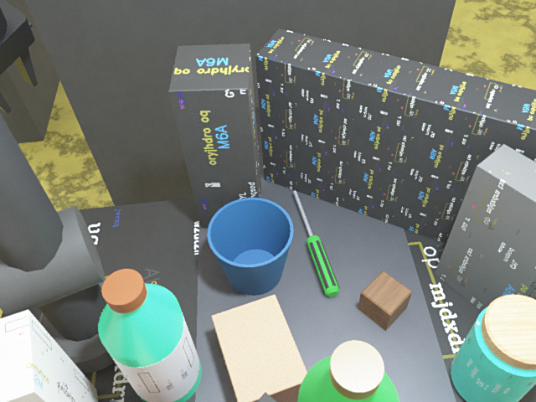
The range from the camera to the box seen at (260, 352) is 46.3 cm.
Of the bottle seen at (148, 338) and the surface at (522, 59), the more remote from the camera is the surface at (522, 59).
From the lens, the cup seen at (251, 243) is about 58.0 cm away.
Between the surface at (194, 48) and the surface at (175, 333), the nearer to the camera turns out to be the surface at (175, 333).
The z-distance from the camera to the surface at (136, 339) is 38.2 cm.
